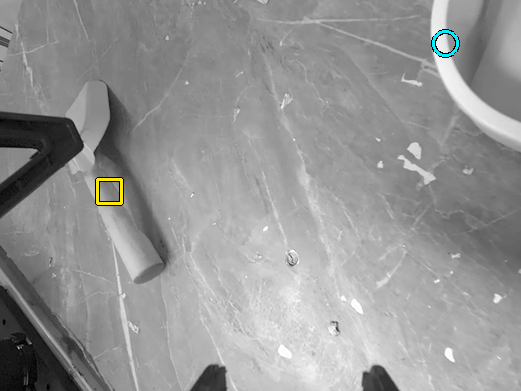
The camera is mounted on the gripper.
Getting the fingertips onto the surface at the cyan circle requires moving 2.4 in to the right, 3.2 in up and 3.1 in forward.
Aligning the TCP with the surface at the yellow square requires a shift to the left.
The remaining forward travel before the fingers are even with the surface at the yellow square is 7.4 in.
